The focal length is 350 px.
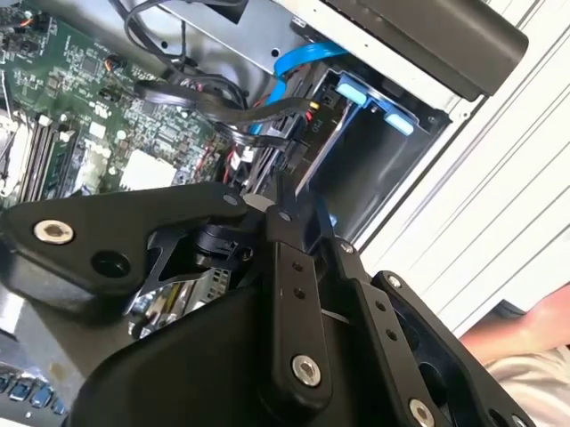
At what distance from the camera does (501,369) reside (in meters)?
0.669

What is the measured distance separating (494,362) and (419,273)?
0.382 metres

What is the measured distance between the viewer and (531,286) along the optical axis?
0.444 meters

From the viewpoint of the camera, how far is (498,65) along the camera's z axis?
165mm

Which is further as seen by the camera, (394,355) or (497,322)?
(497,322)

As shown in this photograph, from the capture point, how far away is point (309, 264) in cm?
9.7

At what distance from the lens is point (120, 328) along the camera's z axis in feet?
0.228

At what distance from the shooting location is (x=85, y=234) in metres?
0.073

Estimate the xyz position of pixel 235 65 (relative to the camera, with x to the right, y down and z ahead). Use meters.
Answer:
(-0.044, -0.133, 0.318)

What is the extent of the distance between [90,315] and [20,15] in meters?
0.343

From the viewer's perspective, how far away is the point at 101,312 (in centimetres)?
6.7

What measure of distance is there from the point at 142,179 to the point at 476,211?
13.89 inches

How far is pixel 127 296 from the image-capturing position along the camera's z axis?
67 millimetres

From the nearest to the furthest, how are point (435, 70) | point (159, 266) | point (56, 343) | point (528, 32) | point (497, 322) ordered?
point (56, 343), point (159, 266), point (435, 70), point (528, 32), point (497, 322)

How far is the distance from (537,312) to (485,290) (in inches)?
7.44

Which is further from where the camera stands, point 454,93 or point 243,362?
point 454,93

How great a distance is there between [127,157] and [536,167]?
0.411 metres

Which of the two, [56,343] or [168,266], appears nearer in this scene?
[56,343]

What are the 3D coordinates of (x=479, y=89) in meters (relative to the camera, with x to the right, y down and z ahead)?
(0.095, -0.060, 0.170)

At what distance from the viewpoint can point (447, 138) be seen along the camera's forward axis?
184 mm

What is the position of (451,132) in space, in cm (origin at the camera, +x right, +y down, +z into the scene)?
(8.7, -4.1, 18.2)

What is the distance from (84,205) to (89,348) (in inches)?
1.25

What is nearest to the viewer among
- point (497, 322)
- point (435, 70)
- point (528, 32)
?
point (435, 70)
